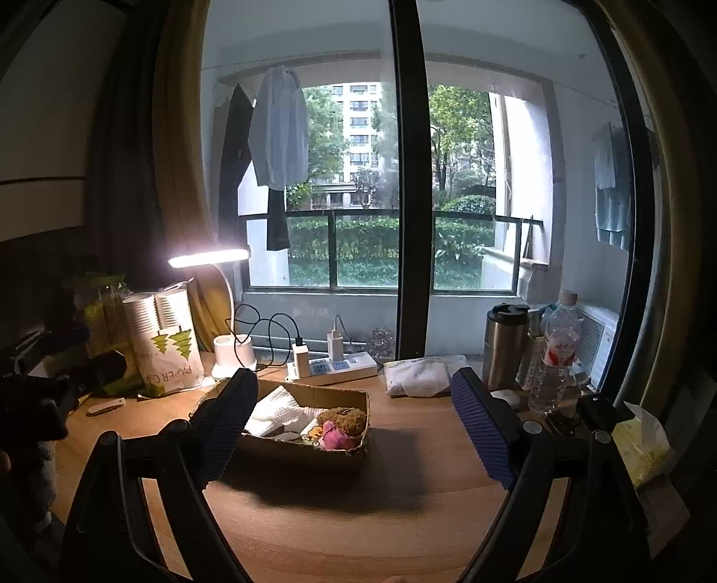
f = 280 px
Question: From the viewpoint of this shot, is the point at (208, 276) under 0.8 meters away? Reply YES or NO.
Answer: YES.

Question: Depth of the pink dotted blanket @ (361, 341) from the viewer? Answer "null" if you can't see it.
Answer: null

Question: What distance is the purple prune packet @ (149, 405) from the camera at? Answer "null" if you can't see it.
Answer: null

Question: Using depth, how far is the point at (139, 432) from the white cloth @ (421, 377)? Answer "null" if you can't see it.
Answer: 0.551 meters.

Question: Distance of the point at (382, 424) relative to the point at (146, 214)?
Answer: 0.669 meters.

